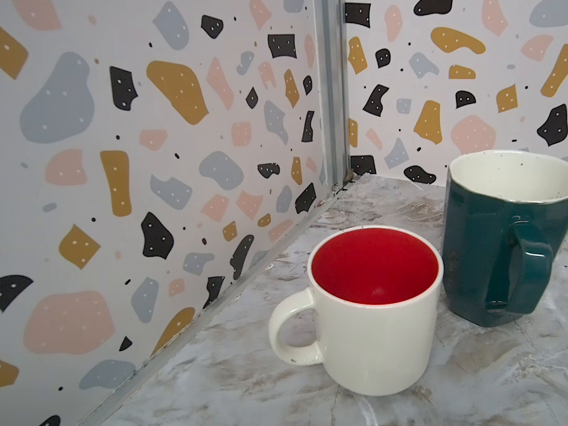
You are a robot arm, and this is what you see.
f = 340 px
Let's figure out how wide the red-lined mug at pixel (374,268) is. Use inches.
3.2 in

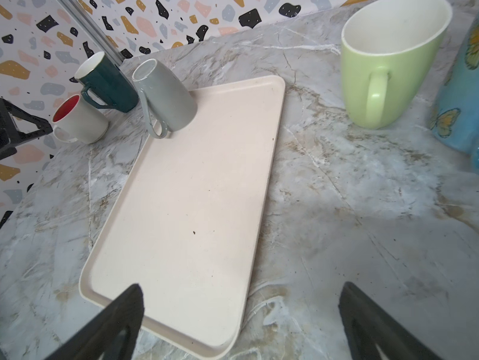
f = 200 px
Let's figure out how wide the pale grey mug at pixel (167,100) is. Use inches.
3.2 in

